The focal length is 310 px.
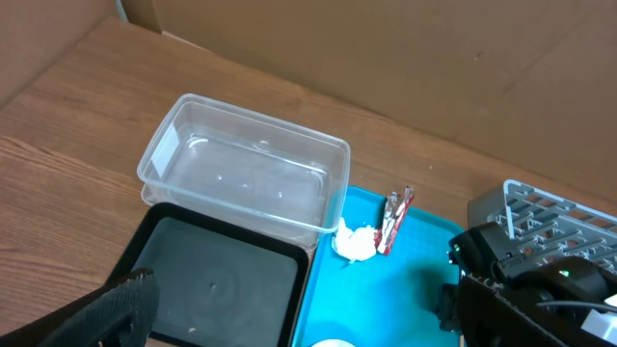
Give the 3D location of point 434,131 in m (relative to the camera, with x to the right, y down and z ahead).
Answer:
(0.311, -0.108, 0.779)

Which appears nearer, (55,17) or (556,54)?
(556,54)

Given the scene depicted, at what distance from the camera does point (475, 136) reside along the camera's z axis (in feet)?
2.483

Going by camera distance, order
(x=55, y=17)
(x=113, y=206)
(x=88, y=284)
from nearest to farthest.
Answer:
1. (x=88, y=284)
2. (x=113, y=206)
3. (x=55, y=17)

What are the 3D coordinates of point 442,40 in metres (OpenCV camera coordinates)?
(0.253, -0.253, 0.589)

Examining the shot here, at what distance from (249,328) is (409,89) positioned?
0.573m

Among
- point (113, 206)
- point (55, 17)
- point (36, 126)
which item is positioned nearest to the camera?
point (113, 206)

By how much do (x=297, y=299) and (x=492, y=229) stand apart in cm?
30.4

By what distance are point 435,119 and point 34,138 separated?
81.3 cm

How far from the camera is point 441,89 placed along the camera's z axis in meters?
0.676

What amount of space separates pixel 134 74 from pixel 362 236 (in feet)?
1.905

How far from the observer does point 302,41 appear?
2.200 feet

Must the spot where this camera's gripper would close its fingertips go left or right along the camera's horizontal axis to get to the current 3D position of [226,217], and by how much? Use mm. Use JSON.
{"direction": "left", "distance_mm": 133}

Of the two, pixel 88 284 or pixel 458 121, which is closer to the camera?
pixel 88 284

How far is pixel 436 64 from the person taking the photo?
0.630 meters

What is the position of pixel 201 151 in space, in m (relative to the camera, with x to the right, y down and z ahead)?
(-0.209, -0.044, 0.604)

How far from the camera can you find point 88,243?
48.0cm

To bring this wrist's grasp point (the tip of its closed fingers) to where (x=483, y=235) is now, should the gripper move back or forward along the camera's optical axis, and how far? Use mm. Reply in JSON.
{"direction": "forward", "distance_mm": 305}

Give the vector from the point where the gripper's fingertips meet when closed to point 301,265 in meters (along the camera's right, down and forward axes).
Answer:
(-0.013, 0.120, 0.437)

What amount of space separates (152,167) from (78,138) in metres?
0.192

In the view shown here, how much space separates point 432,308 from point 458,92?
44.4 cm

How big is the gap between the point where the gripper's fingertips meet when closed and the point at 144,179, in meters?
0.425

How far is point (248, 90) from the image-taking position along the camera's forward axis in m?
0.721

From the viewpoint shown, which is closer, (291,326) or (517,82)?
(291,326)

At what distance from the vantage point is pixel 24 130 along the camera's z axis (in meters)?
0.546

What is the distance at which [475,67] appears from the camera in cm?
61.4

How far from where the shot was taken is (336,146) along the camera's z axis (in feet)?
1.878
